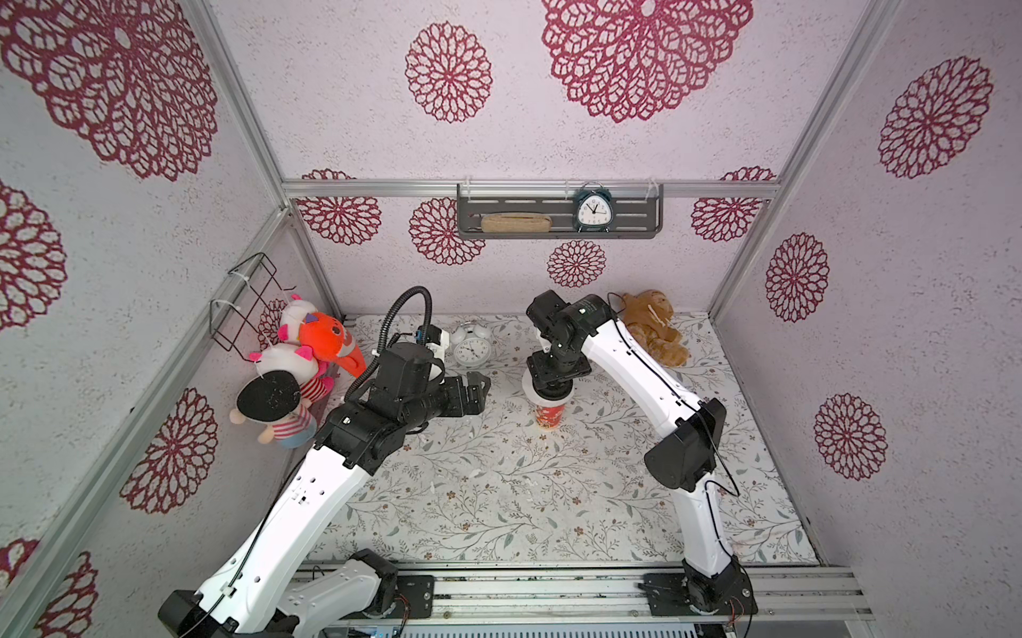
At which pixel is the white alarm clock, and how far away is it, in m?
(472, 342), 1.051 m
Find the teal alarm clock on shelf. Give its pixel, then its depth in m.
(594, 207), 0.914 m
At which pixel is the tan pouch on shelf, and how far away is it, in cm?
(491, 223), 90.0 cm
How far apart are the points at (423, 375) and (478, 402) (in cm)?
12.5
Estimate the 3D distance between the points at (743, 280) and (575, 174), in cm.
59.2
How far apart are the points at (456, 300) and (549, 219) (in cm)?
44.1
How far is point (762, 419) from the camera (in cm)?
105.6
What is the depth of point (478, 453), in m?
0.95
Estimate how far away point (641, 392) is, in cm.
56.6
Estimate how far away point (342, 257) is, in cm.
111.3
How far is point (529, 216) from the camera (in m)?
0.90
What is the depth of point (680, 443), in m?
0.52
